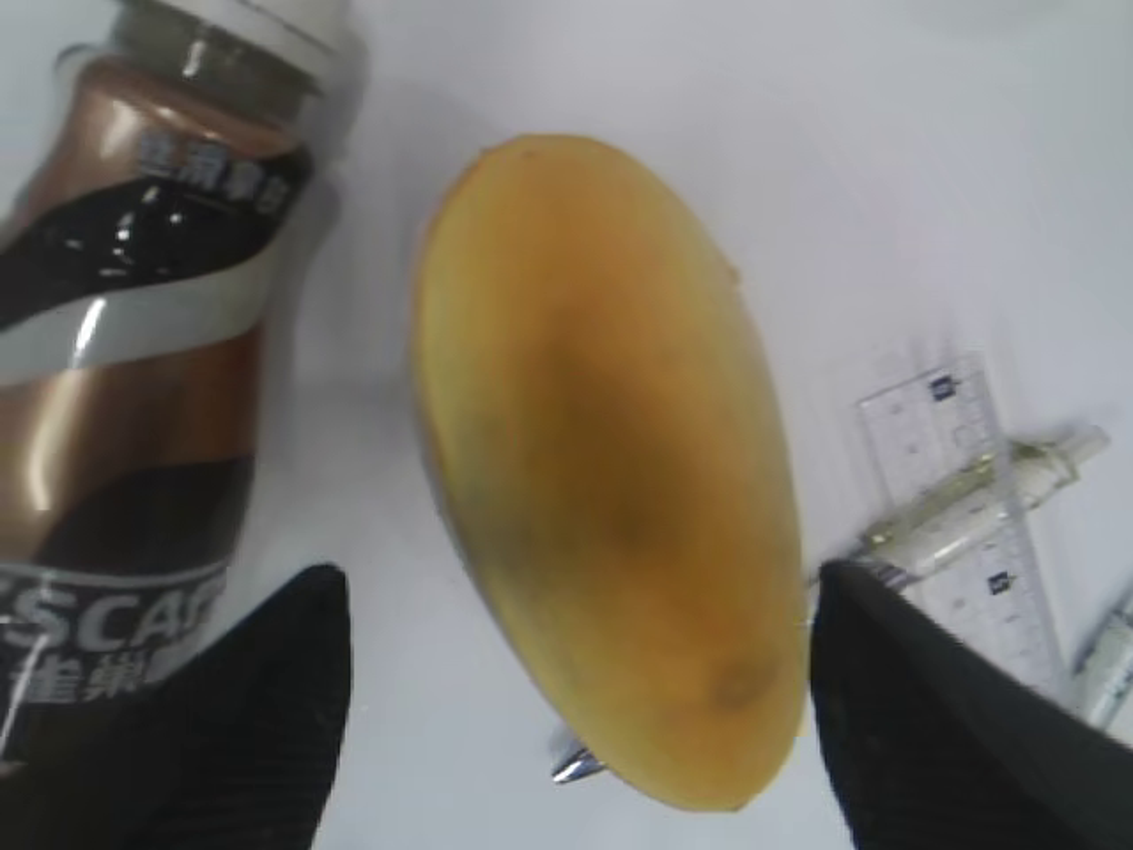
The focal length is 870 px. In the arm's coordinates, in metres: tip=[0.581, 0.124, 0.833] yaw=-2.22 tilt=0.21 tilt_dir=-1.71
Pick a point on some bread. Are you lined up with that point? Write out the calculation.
Bread: at (602, 468)
Spot straight below the gripper: (574, 599)
Error right in the image ≈ 0.004 m
Error up in the image ≈ 0.021 m
Image right, in the arm's axes = (cos(yaw), sin(yaw)) = (cos(-2.22), sin(-2.22)) = (-0.605, -0.797)
Image up, in the arm's axes = (-sin(yaw), cos(yaw)) = (0.797, -0.605)
Move = error right × image right + error up × image up = 0.004 × (-0.605, -0.797) + 0.021 × (0.797, -0.605) = (0.014, -0.016) m
New position = tip + move = (0.581, 0.124) + (0.014, -0.016) = (0.595, 0.108) m
Distance to move = √(0.014² + (-0.016)²) = 0.021 m
Lined up (within 0.02 m)? 0.021 ≥ 0.02, so no
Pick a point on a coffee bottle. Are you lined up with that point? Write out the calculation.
Coffee bottle: at (151, 339)
Spot straight below the gripper: (574, 599)
Error right in the image ≈ -0.058 m
Error up in the image ≈ 0.037 m
Image right, in the arm's axes = (cos(yaw), sin(yaw)) = (cos(-2.22), sin(-2.22)) = (-0.605, -0.797)
Image up, in the arm's axes = (-sin(yaw), cos(yaw)) = (0.797, -0.605)
Move = error right × image right + error up × image up = -0.058 × (-0.605, -0.797) + 0.037 × (0.797, -0.605) = (0.065, 0.024) m
New position = tip + move = (0.581, 0.124) + (0.065, 0.024) = (0.646, 0.148) m
Distance to move = √(0.065² + 0.024²) = 0.069 m
Lined up (within 0.02 m)? 0.069 ≥ 0.02, so no
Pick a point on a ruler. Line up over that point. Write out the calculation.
Ruler: at (956, 514)
Spot straight below the gripper: (574, 599)
Error right in the image ≈ 0.096 m
Error up in the image ≈ -0.012 m (as if seen from straight overhead; perspective puts the point's pixel above the landing spot)
Image right, in the arm's axes = (cos(yaw), sin(yaw)) = (cos(-2.22), sin(-2.22)) = (-0.605, -0.797)
Image up, in the arm's axes = (-sin(yaw), cos(yaw)) = (0.797, -0.605)
Move = error right × image right + error up × image up = 0.096 × (-0.605, -0.797) + (-0.012) × (0.797, -0.605) = (-0.068, -0.069) m
New position = tip + move = (0.581, 0.124) + (-0.068, -0.069) = (0.513, 0.055) m
Distance to move = √((-0.068)² + (-0.069)²) = 0.097 m
Lined up already (within 0.02 m)? 0.097 ≥ 0.02, so no
